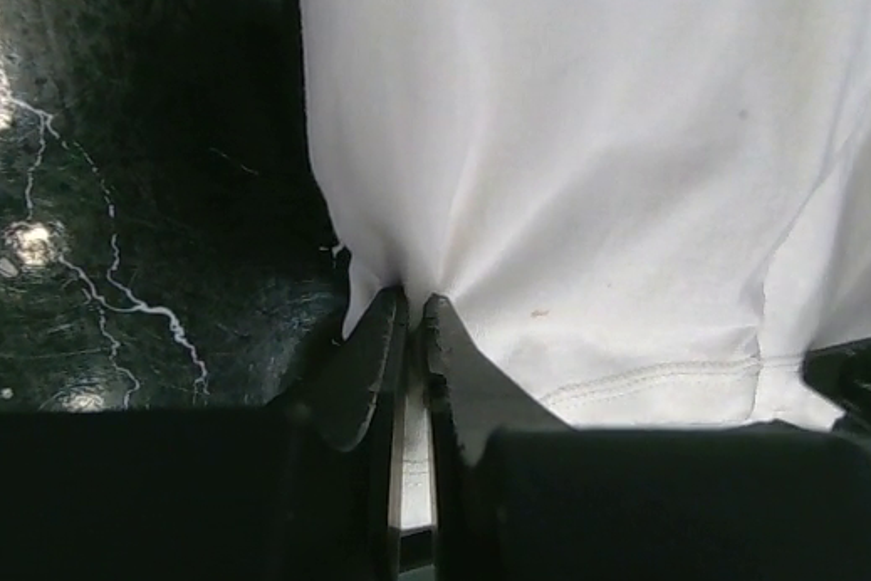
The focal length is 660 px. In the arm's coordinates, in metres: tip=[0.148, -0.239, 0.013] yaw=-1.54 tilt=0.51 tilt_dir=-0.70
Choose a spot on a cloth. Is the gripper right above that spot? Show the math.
Cloth: at (633, 79)
Going straight down, the gripper lands at: (417, 314)
Gap right in the picture ≈ 0.052 m
Gap up in the picture ≈ 0.048 m
Picture right, in the arm's axes = (cos(yaw), sin(yaw)) = (cos(-1.54), sin(-1.54)) = (0.031, -1.000)
Picture up, in the arm's axes = (-sin(yaw), cos(yaw)) = (1.000, 0.031)
Move = gap right × picture right + gap up × picture up = 0.052 × (0.031, -1.000) + 0.048 × (1.000, 0.031) = (0.050, -0.051) m
New position = tip + move = (0.148, -0.239) + (0.050, -0.051) = (0.198, -0.290) m
Length of the move = √(0.050² + (-0.051)²) = 0.071 m
Lined up (within 0.02 m)? 0.071 ≥ 0.02, so no
